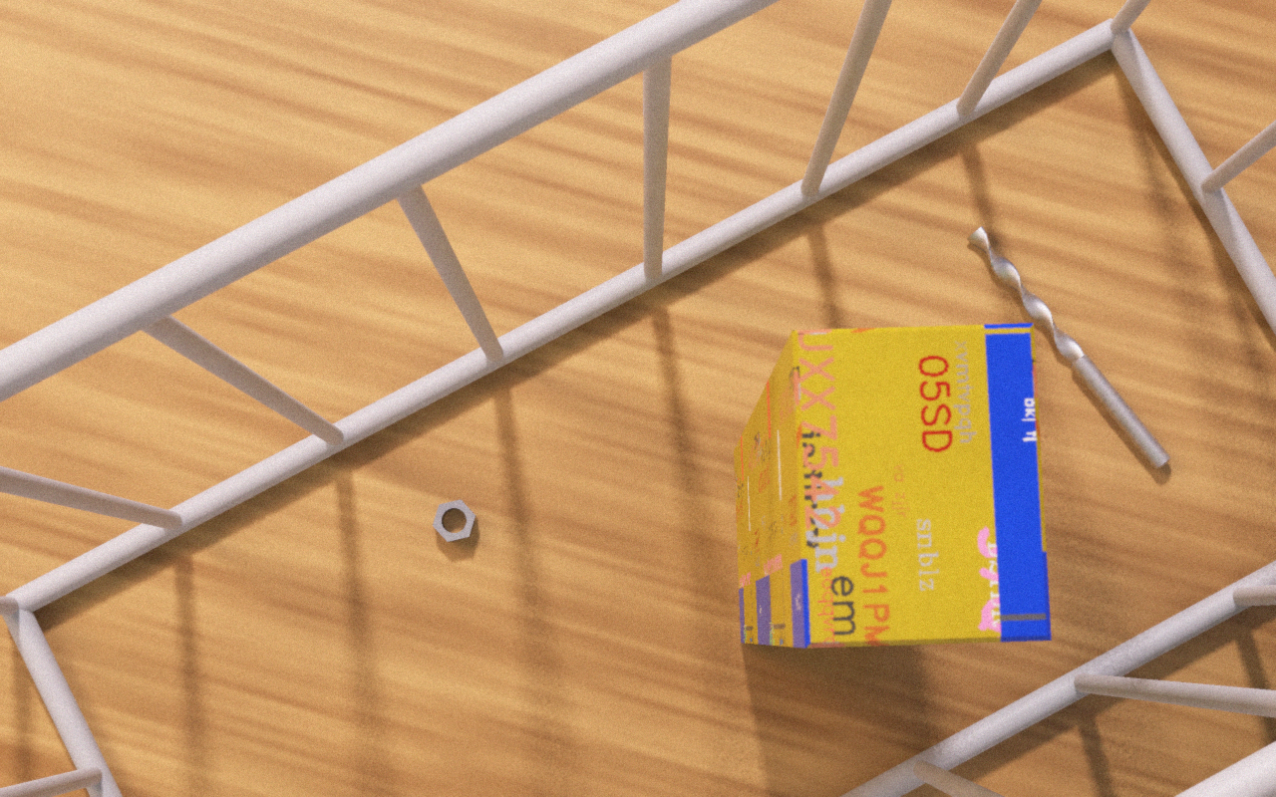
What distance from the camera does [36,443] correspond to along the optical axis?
0.495 meters

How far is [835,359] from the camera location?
29.6 centimetres

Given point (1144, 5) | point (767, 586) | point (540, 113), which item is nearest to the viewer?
point (540, 113)

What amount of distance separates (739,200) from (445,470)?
0.337 ft

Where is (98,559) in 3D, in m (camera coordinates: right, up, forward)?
(-0.134, -0.040, 0.483)

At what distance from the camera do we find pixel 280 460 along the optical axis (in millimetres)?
486

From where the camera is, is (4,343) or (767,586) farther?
(4,343)

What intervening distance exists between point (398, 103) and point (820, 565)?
9.94 inches

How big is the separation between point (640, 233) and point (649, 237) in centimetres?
6.0

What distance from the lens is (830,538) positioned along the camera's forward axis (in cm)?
29.3

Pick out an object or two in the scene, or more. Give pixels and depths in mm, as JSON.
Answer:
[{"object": "box", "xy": [894, 491], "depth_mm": 294}, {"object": "nut", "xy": [442, 514], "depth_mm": 487}]

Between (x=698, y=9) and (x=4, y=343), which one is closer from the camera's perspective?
(x=698, y=9)

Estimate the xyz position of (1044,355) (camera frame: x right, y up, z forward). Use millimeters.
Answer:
(104, 11, 497)

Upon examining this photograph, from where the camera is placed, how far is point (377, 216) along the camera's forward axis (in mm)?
502

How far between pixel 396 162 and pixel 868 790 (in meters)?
0.243

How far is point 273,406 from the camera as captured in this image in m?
0.405

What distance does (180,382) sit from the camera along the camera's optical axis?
497 millimetres

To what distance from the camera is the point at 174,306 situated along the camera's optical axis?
0.965ft
